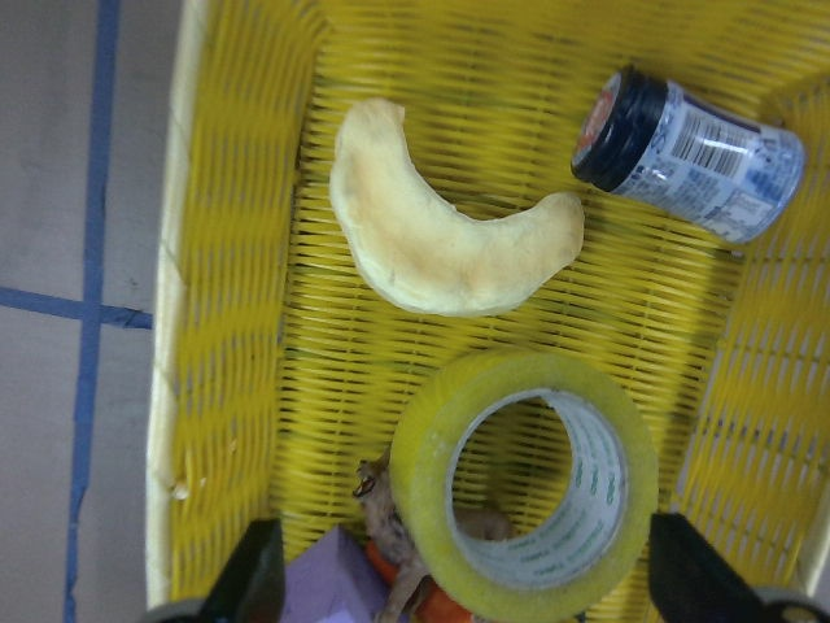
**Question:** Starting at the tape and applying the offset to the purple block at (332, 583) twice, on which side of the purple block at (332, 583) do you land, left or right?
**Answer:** left

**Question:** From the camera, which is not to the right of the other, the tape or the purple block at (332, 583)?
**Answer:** the purple block

